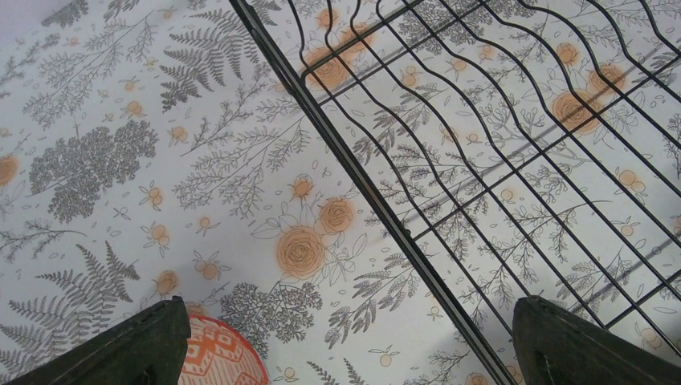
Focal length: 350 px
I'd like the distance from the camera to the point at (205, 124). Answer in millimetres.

About 325 millimetres.

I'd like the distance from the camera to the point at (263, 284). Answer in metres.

About 0.280 metres.

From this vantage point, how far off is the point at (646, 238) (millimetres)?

About 258 millimetres.

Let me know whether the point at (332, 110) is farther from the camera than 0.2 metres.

Yes.

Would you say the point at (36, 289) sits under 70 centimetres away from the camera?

Yes.

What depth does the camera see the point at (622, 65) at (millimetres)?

About 295 millimetres.

